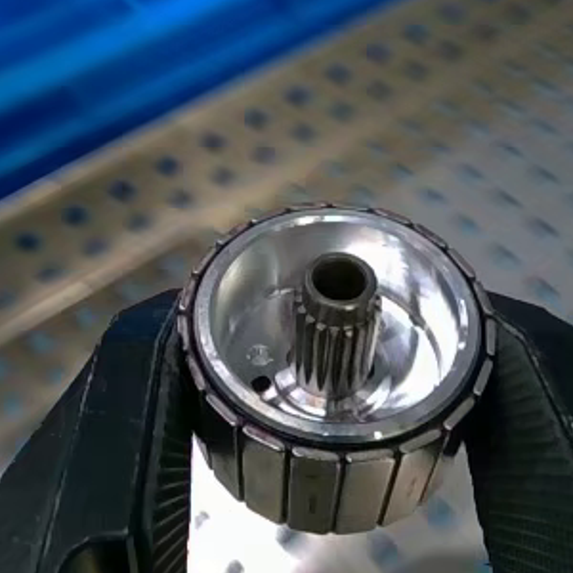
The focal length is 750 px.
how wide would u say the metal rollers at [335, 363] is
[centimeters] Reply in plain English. Probably around 3.2 cm.
